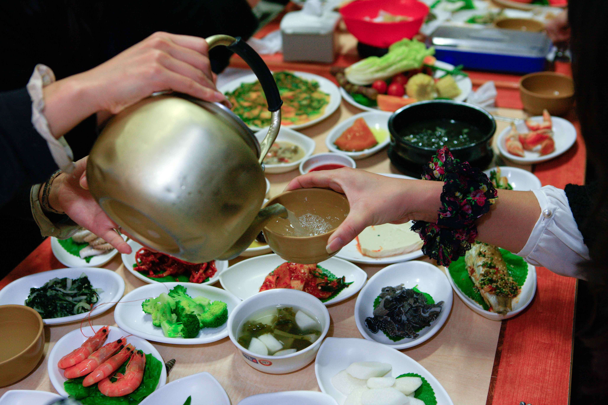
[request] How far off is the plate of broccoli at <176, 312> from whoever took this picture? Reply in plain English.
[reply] About 78.4 centimeters.
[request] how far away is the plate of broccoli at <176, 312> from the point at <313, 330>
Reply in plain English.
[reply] About 19.1 centimeters apart.
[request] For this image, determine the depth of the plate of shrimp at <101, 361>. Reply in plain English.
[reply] Around 72.5 centimeters.
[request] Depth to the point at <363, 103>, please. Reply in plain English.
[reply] The depth is 125.2 centimeters.
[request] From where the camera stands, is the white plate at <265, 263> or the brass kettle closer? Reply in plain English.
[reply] That would be the brass kettle.
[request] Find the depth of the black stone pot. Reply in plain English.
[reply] Its depth is about 106.8 centimeters.
